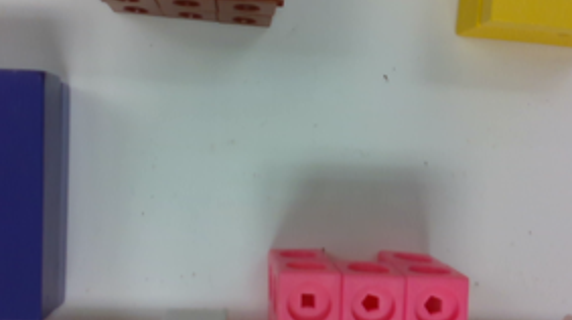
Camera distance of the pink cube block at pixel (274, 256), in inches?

The camera sees the pink cube block at pixel (274, 256) at a depth of 8.5 in.

